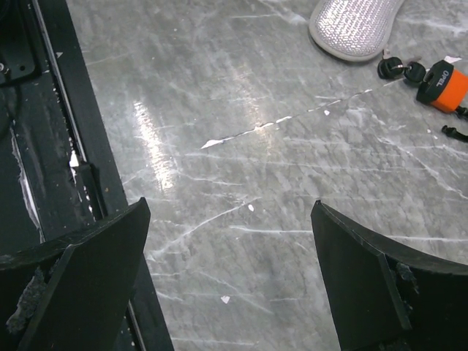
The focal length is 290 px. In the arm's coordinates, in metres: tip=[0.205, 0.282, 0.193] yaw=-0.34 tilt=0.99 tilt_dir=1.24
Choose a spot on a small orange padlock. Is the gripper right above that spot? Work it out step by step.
Small orange padlock: at (442, 89)
Where the gripper would land: (240, 207)
Error right in the picture ~ 0.225 m
Error up in the picture ~ 0.129 m
Picture right, in the arm's axes = (cos(yaw), sin(yaw)) = (cos(-0.34), sin(-0.34)) = (0.943, -0.333)
Picture up, in the arm's axes = (-sin(yaw), cos(yaw)) = (0.333, 0.943)
Move = error right * picture right + error up * picture up = 0.225 * (0.943, -0.333) + 0.129 * (0.333, 0.943) = (0.255, 0.047) m
New position = tip + move = (0.205, 0.282) + (0.255, 0.047) = (0.460, 0.329) m
Distance to move = sqrt(0.255**2 + 0.047**2) = 0.259 m
Lined up (within 0.02 m)? 0.259 >= 0.02, so no
